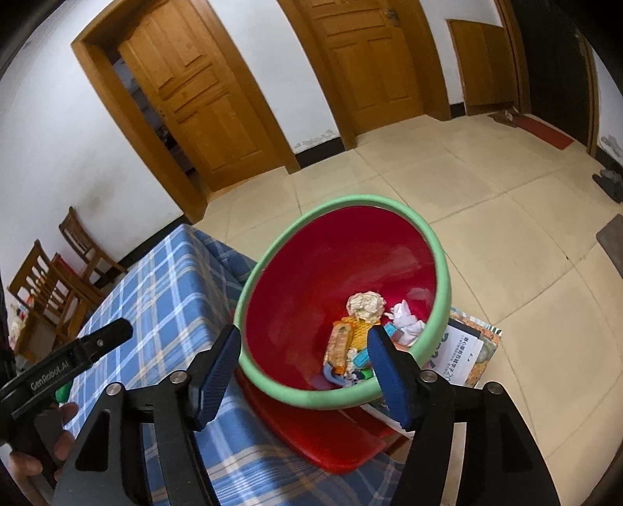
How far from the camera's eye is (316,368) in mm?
391

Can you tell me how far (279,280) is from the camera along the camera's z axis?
0.345 meters

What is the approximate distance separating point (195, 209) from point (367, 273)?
1.776 metres

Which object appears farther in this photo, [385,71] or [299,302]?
[385,71]

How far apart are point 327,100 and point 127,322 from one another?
1.658m

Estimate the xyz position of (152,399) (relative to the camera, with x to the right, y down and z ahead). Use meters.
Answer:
(-0.053, 0.046, 0.062)

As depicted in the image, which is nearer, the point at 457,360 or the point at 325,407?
the point at 325,407

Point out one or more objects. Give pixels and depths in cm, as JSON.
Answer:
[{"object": "crumpled paper ball", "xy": [366, 306], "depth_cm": 41.8}, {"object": "blue plaid table", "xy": [155, 295], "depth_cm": 31.6}, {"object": "red stool", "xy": [322, 432], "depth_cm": 22.0}, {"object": "calendar", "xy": [463, 350], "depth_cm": 33.4}, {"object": "orange wrapper", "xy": [338, 344], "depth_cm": 40.7}]

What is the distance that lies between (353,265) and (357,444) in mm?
266

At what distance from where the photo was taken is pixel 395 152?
52.97 inches

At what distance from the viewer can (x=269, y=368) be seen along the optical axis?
0.271 m

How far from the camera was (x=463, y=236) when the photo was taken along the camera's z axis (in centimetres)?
78.9

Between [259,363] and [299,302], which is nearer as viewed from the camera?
[259,363]

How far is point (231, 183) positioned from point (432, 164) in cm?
160.4

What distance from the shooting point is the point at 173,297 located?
0.290 m

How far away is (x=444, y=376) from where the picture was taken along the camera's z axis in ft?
1.067

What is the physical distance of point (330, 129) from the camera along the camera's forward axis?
4.837ft

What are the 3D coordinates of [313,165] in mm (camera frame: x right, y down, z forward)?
(52, -719, 1618)
